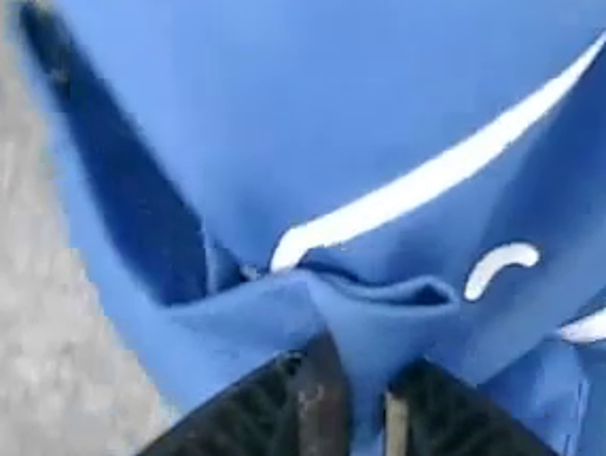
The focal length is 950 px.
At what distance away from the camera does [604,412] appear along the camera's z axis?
0.18 m

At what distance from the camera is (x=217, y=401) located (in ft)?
0.38

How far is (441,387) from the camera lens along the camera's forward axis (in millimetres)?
124

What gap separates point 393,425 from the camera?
4.84 inches

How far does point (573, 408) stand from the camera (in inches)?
6.89
